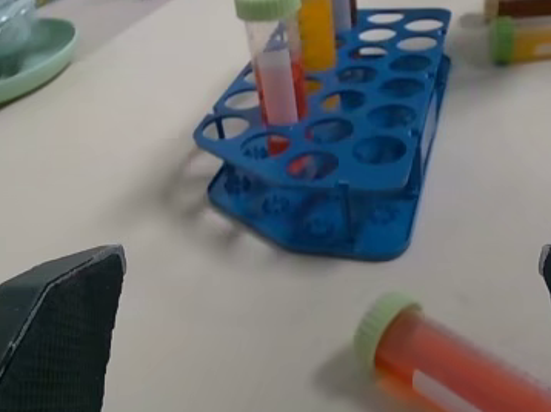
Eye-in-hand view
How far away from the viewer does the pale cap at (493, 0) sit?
537 mm
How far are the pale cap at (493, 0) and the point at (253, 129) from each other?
308 mm
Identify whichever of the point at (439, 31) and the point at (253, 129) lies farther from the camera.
the point at (439, 31)
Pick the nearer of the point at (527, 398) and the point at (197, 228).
the point at (527, 398)
